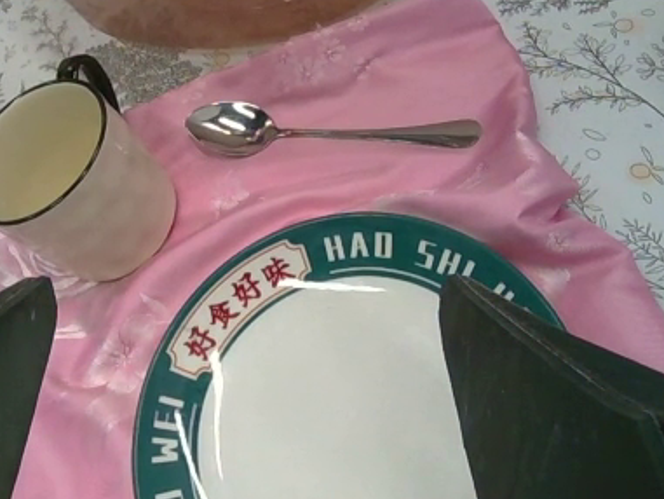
pixel <584, 164> depth (from camera): 344 mm
pixel <514, 168> compared to pixel <316, 110>, nearer: pixel <514, 168>
pixel <630, 280> compared to pixel <392, 93>, nearer: pixel <630, 280>
pixel <325, 238> depth from viewpoint: 343 mm
pixel <211, 437> distance to camera: 325 mm
pixel <316, 110> to pixel <211, 437> dist: 191 mm
